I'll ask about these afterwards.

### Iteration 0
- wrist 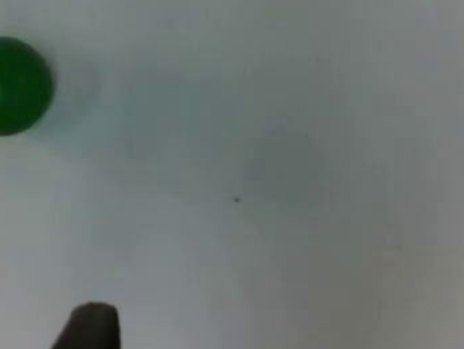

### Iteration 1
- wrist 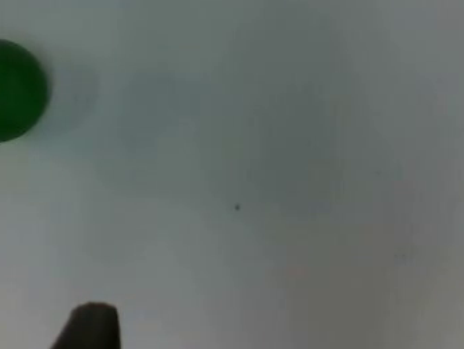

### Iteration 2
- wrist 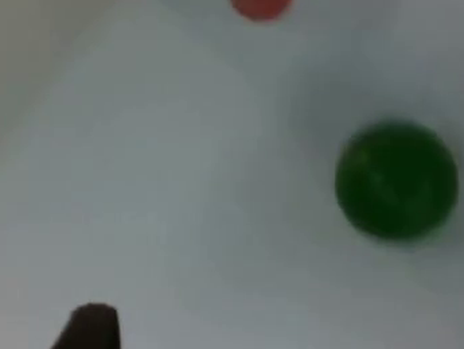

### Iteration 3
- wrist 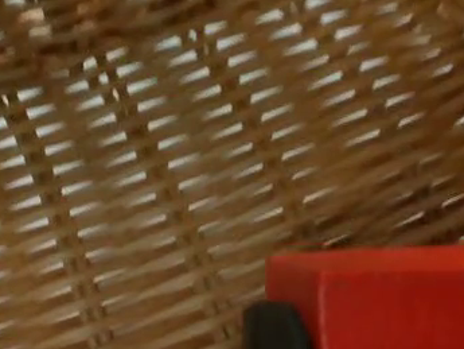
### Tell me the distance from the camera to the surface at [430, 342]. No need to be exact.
Around 11 centimeters.

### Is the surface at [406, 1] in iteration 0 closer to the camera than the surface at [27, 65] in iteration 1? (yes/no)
No.

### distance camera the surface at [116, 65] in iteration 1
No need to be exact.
Around 37 centimeters.

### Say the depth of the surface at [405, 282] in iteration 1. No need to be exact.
Around 36 centimeters.

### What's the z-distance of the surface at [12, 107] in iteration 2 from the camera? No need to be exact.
Around 36 centimeters.

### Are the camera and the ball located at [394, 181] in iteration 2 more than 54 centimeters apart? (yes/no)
No.

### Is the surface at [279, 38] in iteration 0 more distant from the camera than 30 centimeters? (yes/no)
Yes.

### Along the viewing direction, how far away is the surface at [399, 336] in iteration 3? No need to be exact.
Around 11 centimeters.

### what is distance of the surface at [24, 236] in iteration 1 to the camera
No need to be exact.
Around 36 centimeters.

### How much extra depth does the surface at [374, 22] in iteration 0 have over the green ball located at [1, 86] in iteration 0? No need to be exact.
Around 6 centimeters.

